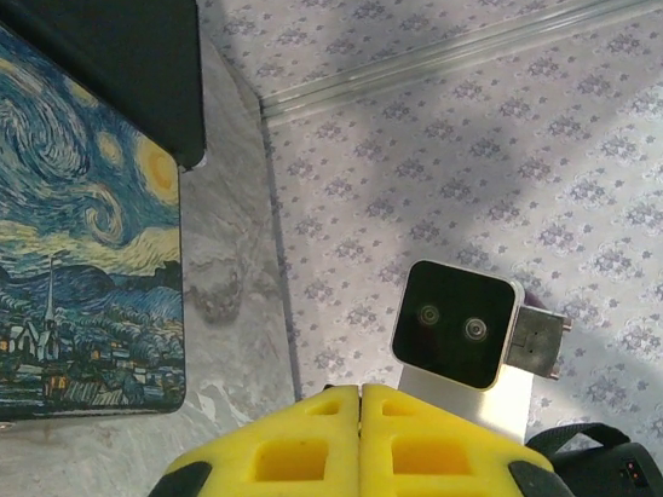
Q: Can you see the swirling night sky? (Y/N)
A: Y
